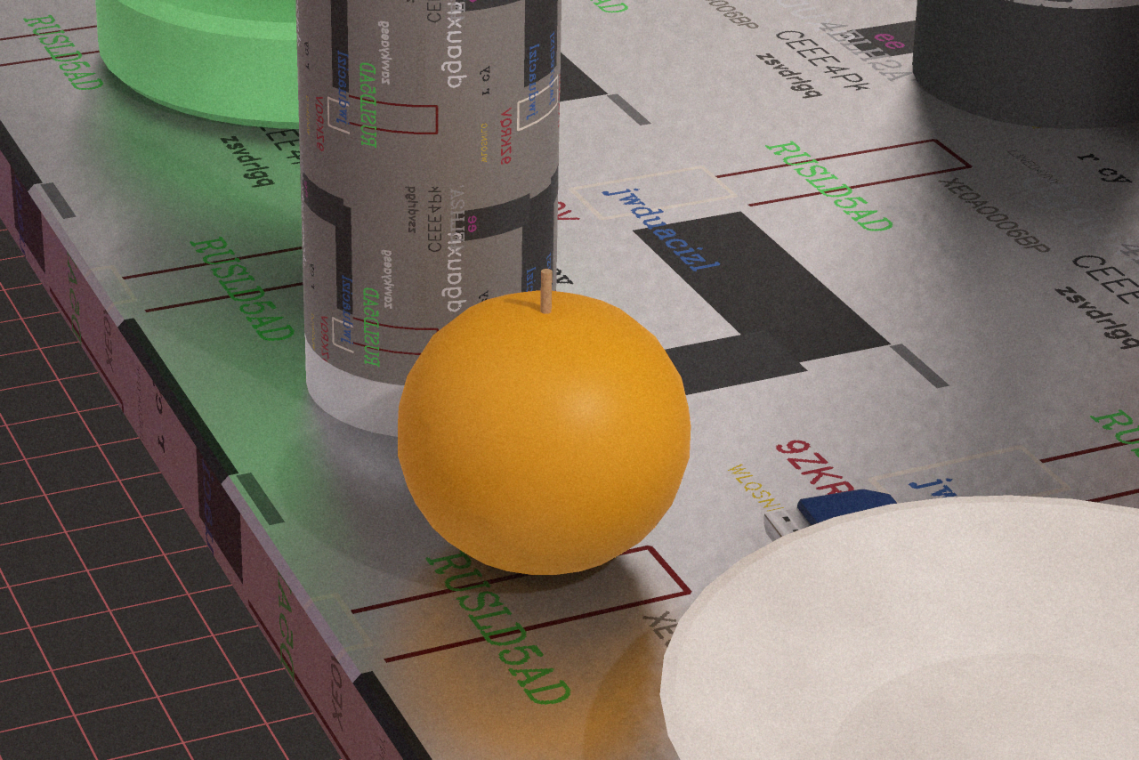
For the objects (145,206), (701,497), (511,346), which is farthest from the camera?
(145,206)

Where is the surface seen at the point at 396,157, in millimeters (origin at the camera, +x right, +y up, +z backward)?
(-42, 54, -720)

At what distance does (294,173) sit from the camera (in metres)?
0.896

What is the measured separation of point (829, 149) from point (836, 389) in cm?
15.4

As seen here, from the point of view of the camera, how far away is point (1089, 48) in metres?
0.924

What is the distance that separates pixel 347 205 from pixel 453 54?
50 millimetres

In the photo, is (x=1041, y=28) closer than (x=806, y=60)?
Yes

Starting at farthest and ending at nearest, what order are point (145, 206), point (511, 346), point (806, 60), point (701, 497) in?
point (806, 60)
point (145, 206)
point (701, 497)
point (511, 346)

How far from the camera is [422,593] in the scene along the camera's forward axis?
2.275 ft

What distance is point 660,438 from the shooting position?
0.676m

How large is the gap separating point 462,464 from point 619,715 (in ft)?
0.219

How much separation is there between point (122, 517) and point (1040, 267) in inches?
51.82

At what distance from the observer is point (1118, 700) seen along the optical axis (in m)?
0.653

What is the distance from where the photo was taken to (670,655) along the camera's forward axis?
0.630 meters

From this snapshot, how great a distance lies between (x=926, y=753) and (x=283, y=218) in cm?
31.0

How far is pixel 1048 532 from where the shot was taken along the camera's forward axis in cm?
68.5

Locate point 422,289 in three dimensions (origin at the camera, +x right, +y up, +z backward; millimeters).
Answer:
(-36, 22, -737)

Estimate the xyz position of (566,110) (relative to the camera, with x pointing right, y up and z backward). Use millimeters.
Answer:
(-1, 85, -942)

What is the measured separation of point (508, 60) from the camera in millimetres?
715

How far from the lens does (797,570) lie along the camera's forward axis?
66.7 cm

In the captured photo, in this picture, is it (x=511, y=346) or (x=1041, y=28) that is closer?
(x=511, y=346)

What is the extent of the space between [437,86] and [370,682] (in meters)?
0.146
